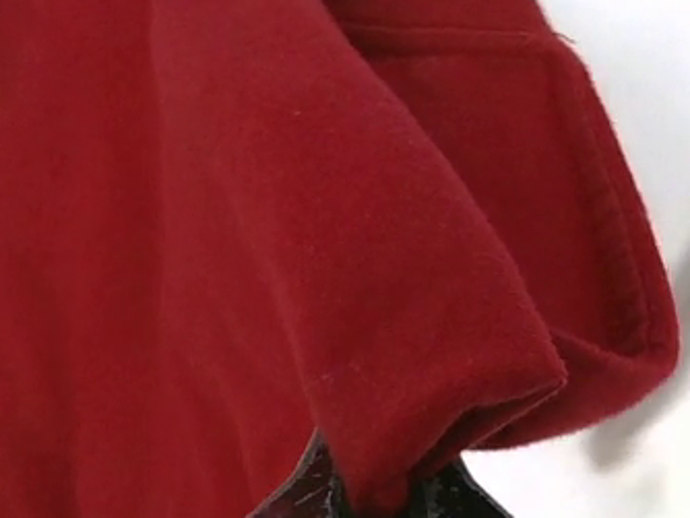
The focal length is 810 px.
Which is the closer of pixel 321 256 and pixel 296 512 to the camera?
pixel 296 512

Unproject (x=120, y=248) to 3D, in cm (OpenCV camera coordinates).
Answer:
(-6.7, -0.3, 24.9)

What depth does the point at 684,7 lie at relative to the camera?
0.26m

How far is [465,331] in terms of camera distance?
0.367 ft

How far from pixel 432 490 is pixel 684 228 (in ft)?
0.65

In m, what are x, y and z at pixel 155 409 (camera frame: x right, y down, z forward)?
(-0.056, 0.046, 0.246)

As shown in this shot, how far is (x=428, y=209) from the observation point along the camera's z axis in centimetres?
12.3

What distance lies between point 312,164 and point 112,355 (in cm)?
14.4

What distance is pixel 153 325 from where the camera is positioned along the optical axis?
0.25 meters

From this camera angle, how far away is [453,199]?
125 millimetres

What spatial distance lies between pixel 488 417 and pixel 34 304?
0.19 m

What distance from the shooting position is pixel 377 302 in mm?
117

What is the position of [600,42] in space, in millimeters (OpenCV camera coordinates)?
(83, -70, 261)

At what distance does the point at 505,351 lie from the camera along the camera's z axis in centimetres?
11.0

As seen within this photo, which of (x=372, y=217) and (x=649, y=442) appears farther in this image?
(x=649, y=442)

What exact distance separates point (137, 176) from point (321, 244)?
0.14 m

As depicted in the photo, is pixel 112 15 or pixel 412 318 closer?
pixel 412 318

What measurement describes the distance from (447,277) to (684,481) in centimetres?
19.7

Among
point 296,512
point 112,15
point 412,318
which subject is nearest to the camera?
point 296,512

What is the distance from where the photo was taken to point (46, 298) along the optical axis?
0.26m

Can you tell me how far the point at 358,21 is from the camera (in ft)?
0.77

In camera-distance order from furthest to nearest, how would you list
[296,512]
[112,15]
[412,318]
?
1. [112,15]
2. [412,318]
3. [296,512]

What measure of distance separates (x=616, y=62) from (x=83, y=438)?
20.9cm
